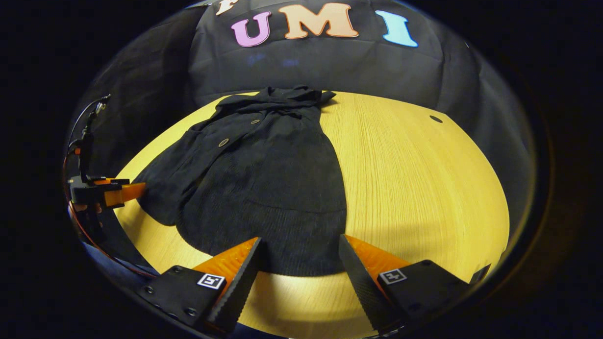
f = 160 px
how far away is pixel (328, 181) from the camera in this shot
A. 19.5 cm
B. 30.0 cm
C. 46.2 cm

A

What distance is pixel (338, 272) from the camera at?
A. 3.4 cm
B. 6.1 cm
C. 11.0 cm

C

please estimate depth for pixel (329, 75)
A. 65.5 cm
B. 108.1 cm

A

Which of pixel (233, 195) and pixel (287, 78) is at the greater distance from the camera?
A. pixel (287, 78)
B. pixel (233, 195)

A

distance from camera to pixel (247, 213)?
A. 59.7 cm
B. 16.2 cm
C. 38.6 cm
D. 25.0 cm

B

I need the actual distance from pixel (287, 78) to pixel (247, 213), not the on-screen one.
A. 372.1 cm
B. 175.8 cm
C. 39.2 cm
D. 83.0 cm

D

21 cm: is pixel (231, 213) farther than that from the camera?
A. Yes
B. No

B

